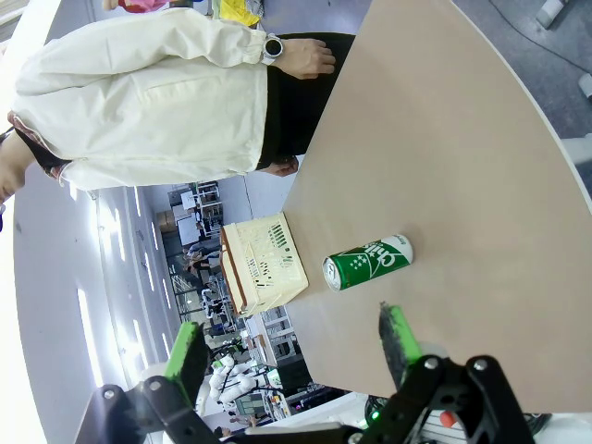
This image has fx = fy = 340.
* **farthest of the can @ (367, 262) and the basket @ (261, 262):** basket
